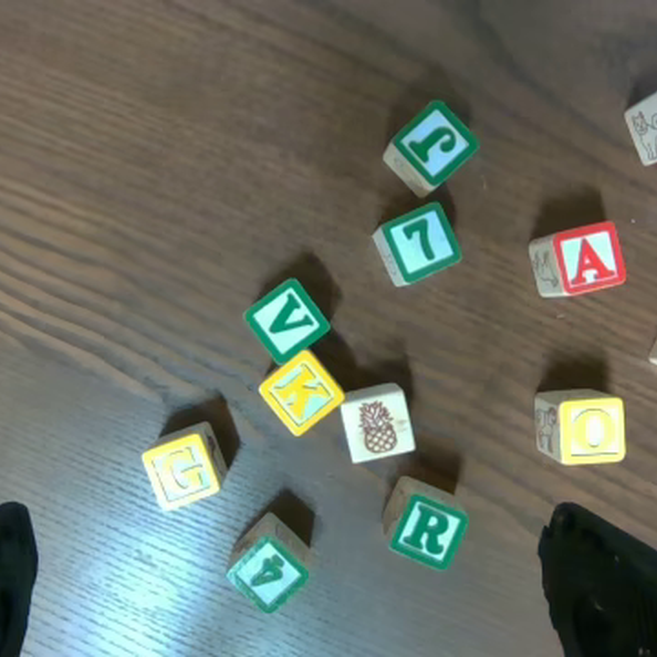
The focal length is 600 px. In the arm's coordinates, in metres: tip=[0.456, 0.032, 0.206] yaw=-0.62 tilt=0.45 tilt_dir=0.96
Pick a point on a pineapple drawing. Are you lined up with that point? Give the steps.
Pineapple drawing: at (378, 429)
Where the gripper would land: (281, 401)
Error right in the image ≈ 0.045 m
Error up in the image ≈ -0.013 m
Image right, in the arm's axes = (cos(yaw), sin(yaw)) = (cos(-0.62), sin(-0.62)) = (0.814, -0.581)
Image up, in the arm's axes = (-sin(yaw), cos(yaw)) = (0.581, 0.814)
Move = error right × image right + error up × image up = 0.045 × (0.814, -0.581) + (-0.013) × (0.581, 0.814) = (0.029, -0.037) m
Goal = tip + move = (0.456, 0.032) + (0.029, -0.037) = (0.485, -0.005) m
Distance to move = √(0.029² + (-0.037)²) = 0.047 m
Lined up (within 0.02 m)? 0.047 ≥ 0.02, so no
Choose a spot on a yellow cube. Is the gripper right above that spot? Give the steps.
Yellow cube: at (302, 393)
Where the gripper would land: (281, 401)
Error right in the image ≈ 0.010 m
Error up in the image ≈ 0.003 m
Image right, in the arm's axes = (cos(yaw), sin(yaw)) = (cos(-0.62), sin(-0.62)) = (0.814, -0.581)
Image up, in the arm's axes = (-sin(yaw), cos(yaw)) = (0.581, 0.814)
Move = error right × image right + error up × image up = 0.010 × (0.814, -0.581) + 0.003 × (0.581, 0.814) = (0.010, -0.003) m
Goal = tip + move = (0.456, 0.032) + (0.010, -0.003) = (0.466, 0.029) m
Distance to move = √(0.010² + (-0.003)²) = 0.010 m
Lined up (within 0.02 m)? 0.010 < 0.02, so yes
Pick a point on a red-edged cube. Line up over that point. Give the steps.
Red-edged cube: at (577, 256)
Where the gripper would land: (281, 401)
Error right in the image ≈ 0.135 m
Error up in the image ≈ 0.068 m
Image right, in the arm's axes = (cos(yaw), sin(yaw)) = (cos(-0.62), sin(-0.62)) = (0.814, -0.581)
Image up, in the arm's axes = (-sin(yaw), cos(yaw)) = (0.581, 0.814)
Move = error right × image right + error up × image up = 0.135 × (0.814, -0.581) + 0.068 × (0.581, 0.814) = (0.149, -0.023) m
Goal = tip + move = (0.456, 0.032) + (0.149, -0.023) = (0.605, 0.009) m
Distance to move = √(0.149² + (-0.023)²) = 0.151 m
Lined up before moving (within 0.02 m)? 0.151 ≥ 0.02, so no
